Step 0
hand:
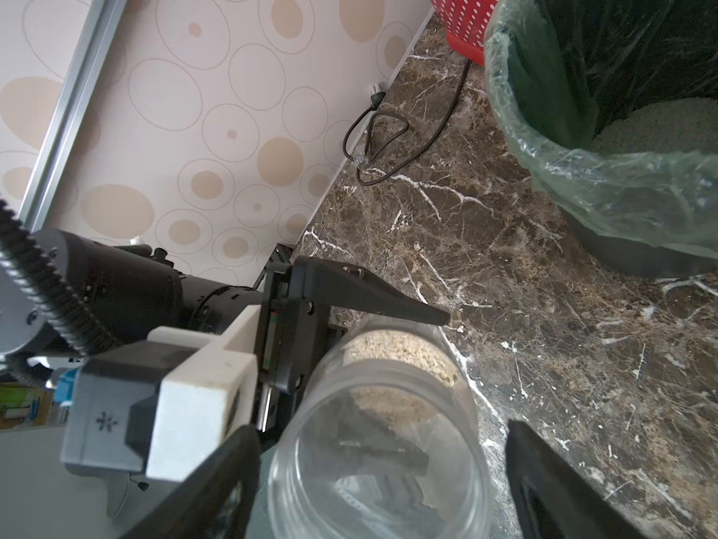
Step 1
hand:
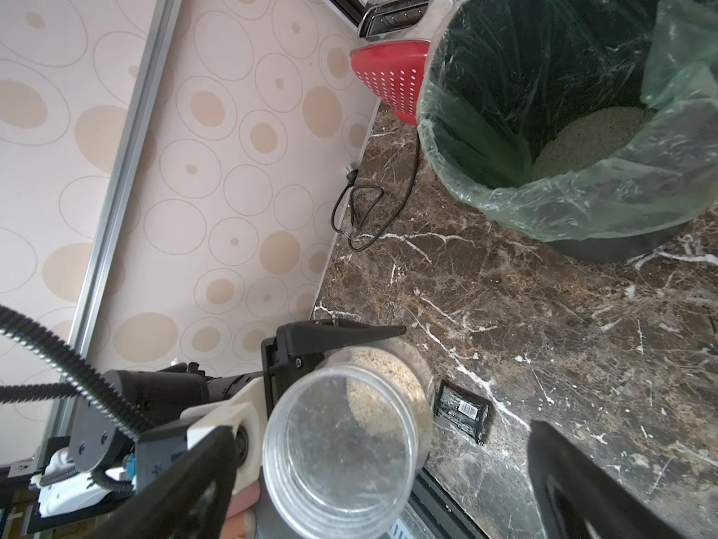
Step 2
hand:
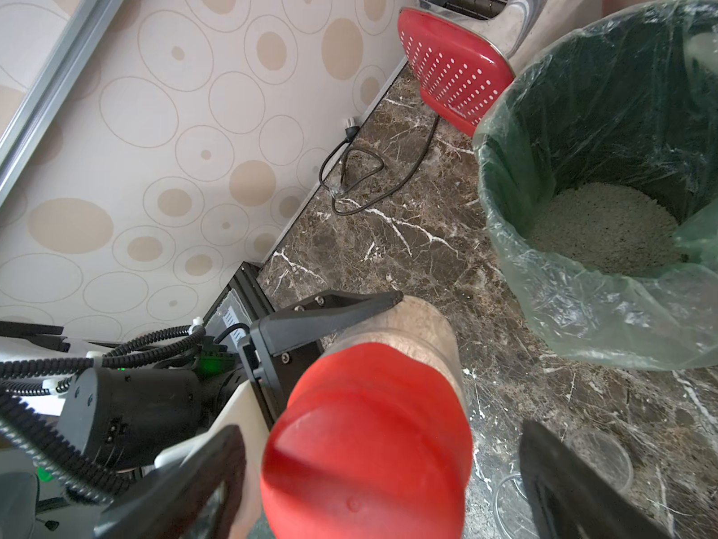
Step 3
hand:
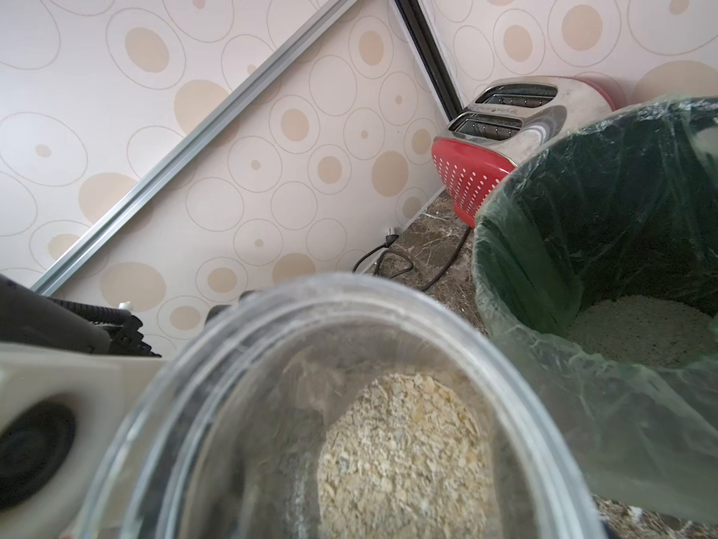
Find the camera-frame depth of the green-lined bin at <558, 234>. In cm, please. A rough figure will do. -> 28cm
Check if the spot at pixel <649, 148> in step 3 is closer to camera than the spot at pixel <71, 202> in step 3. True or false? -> true
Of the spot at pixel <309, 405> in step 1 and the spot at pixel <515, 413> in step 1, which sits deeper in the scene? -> the spot at pixel <515, 413> in step 1
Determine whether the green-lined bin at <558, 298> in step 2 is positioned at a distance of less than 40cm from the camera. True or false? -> true
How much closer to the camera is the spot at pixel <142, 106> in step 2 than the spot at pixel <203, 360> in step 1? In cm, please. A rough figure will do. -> 21cm
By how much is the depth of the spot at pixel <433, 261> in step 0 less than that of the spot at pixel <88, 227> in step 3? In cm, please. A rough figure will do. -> 10cm
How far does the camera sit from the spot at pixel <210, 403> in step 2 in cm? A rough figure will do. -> 23cm
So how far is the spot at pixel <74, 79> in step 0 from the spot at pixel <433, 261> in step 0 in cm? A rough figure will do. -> 58cm
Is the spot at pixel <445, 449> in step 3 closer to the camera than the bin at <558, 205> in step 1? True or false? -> true
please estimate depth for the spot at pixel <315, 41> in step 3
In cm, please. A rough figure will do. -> 59cm
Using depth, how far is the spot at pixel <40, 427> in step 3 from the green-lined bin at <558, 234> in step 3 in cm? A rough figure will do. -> 35cm
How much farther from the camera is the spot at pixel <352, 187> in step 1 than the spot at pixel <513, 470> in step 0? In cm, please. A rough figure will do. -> 66cm
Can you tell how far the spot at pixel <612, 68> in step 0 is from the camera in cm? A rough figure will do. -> 26cm
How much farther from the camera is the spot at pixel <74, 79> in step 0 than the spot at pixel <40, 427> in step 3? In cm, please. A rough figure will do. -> 39cm
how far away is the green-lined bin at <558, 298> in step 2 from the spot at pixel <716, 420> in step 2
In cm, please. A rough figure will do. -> 29cm
